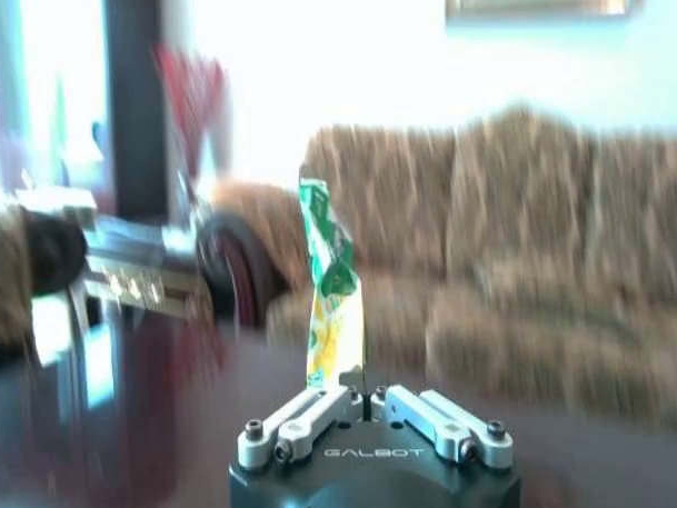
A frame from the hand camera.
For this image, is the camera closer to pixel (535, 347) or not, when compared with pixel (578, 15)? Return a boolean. true
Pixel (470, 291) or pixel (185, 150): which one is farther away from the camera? pixel (185, 150)
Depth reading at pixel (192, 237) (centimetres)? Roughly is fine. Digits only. 156
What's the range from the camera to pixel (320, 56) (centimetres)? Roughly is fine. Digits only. 205
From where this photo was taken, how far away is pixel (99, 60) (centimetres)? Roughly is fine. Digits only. 202
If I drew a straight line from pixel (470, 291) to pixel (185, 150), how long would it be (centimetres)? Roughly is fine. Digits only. 173
